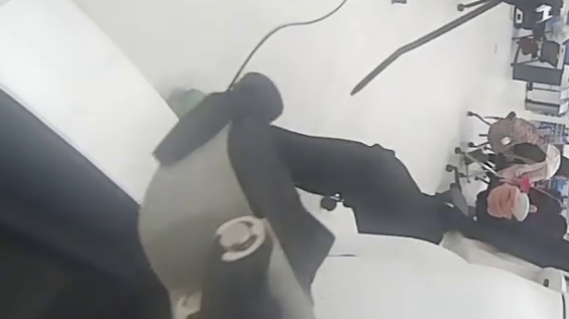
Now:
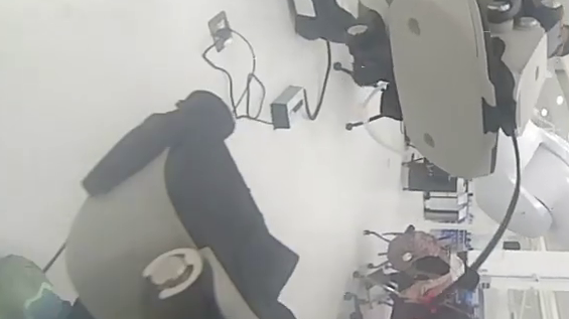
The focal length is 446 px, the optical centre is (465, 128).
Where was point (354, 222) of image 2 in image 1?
[460, 103]
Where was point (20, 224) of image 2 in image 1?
[195, 63]
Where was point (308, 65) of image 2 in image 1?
out of view
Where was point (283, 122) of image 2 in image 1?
out of view
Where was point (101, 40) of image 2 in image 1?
out of view
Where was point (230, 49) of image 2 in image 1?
out of view
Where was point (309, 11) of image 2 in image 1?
out of view
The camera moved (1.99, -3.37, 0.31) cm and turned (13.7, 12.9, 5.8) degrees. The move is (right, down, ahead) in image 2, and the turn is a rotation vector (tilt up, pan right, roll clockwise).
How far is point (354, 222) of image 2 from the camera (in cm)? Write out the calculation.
Match in image 1: (460, 103)
Lens distortion: small
Without the rotation = (460, 103) rotated by (-13.7, -12.9, -5.8) degrees = (359, 218)
Parallax in x = 359 - 354 = 5 px, too small to triangulate
Estimated depth ≈ 367.3 cm
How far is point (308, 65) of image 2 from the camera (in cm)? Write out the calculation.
Match in image 1: out of view, so can't triangulate
Estimated depth ≈ 253.9 cm
